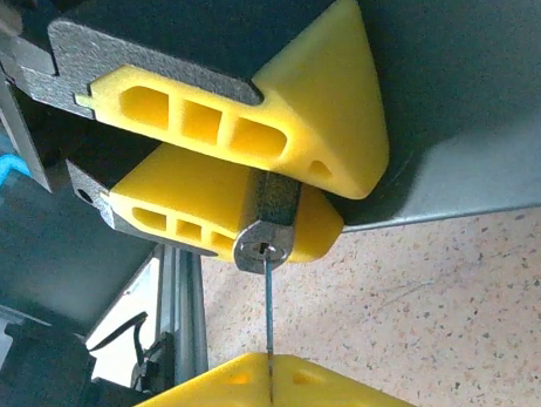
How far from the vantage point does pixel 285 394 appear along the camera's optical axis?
0.07m

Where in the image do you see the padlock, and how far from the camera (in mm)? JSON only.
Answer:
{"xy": [267, 229], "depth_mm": 100}

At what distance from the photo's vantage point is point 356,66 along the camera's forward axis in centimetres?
9.5

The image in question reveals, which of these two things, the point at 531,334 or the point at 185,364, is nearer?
the point at 531,334

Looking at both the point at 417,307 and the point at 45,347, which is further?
the point at 45,347

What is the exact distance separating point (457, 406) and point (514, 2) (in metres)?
0.18

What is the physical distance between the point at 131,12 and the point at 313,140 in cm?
4.0

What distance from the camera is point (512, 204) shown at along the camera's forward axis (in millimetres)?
86

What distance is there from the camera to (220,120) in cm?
9.5

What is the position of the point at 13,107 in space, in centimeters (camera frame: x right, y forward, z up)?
(-6.0, 10.6, 2.2)

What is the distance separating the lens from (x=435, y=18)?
0.09 m

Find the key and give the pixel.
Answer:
[269,314]

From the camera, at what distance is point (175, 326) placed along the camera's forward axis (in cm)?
48.4

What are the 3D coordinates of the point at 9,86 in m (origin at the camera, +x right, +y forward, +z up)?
(-0.057, 0.100, 0.026)

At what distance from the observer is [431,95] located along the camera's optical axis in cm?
9.4

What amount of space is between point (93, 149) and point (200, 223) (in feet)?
0.12

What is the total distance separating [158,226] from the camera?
0.13m

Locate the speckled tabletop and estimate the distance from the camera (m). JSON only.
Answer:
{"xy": [499, 310], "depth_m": 0.212}

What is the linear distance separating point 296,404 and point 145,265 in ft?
2.12

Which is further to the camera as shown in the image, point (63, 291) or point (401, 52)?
point (63, 291)
